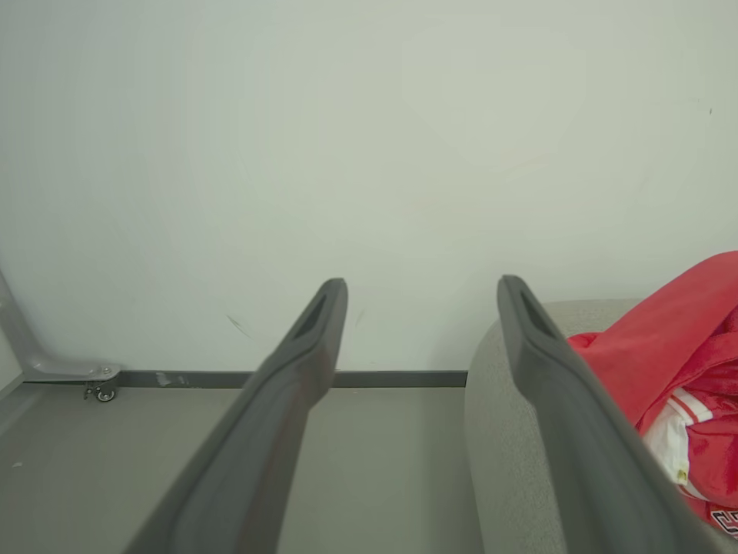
**Question:** Which one is deeper in the image, pixel (670, 88) or pixel (44, 361)?
**Answer:** pixel (44, 361)

**Question:** which one closer to camera, pixel (187, 337) or pixel (483, 231)?
**Answer:** pixel (483, 231)

**Question:** Which is nearest the camera out of pixel (682, 125) and pixel (65, 344)?
**Answer:** pixel (682, 125)

**Question:** Report the depth value at pixel (701, 115). Roughly is fine.
**Answer:** about 58 cm

**Question:** dist pixel (187, 337) to pixel (701, 115)? Roughly is fine.
**Answer:** about 109 cm

**Question:** Please estimate how far pixel (65, 344) lies from pixel (682, 125). Roughly is fine.
**Answer:** about 135 cm

